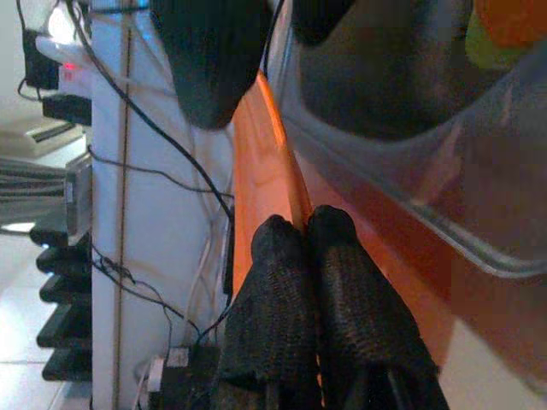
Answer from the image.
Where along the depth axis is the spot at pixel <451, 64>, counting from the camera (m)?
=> roughly 0.364 m
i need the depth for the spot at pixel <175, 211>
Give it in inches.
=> roughly 20.6 in
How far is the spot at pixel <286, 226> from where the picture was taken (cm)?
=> roughly 8.7 cm
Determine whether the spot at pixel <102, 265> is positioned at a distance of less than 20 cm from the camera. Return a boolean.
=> false
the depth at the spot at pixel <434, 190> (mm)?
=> roughly 128 mm
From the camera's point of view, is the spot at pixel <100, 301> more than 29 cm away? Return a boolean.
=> true
